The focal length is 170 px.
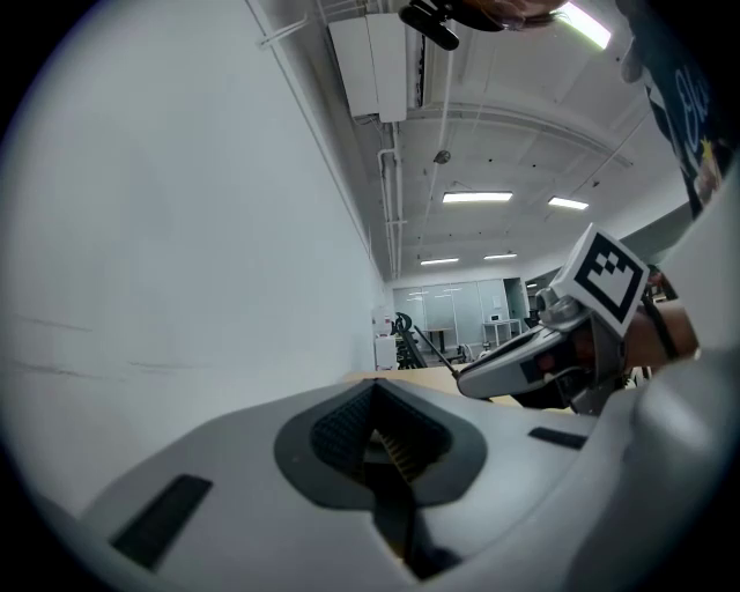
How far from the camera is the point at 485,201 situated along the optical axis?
3152mm

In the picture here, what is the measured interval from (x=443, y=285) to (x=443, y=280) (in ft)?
0.485

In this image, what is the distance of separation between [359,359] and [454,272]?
4.940 meters

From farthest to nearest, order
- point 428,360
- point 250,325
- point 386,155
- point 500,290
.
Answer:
point 500,290, point 428,360, point 386,155, point 250,325

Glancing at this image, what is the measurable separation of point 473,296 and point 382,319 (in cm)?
433.5

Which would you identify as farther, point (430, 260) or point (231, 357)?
point (430, 260)

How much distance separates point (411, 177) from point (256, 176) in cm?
292.8

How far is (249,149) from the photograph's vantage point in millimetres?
346

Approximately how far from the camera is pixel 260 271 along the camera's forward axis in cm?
43.4

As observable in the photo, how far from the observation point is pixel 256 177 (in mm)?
393

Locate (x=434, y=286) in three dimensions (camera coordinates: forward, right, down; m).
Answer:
(5.355, 2.006, -0.287)

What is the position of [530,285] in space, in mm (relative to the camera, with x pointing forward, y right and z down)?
(4838, 5542, -355)

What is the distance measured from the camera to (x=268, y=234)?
470 millimetres

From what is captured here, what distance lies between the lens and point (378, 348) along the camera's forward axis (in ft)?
6.814

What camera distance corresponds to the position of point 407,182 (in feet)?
8.890

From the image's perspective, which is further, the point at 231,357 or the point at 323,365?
the point at 323,365

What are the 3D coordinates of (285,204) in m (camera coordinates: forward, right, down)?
(0.547, -0.308, -0.327)

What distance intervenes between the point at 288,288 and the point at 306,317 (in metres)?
0.158

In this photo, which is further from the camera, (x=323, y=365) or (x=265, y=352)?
(x=323, y=365)

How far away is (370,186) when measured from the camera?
2.703m

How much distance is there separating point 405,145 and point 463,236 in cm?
364.5

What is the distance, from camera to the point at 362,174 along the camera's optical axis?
6.999 feet

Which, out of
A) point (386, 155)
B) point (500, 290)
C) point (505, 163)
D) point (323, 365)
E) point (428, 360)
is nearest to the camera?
point (323, 365)
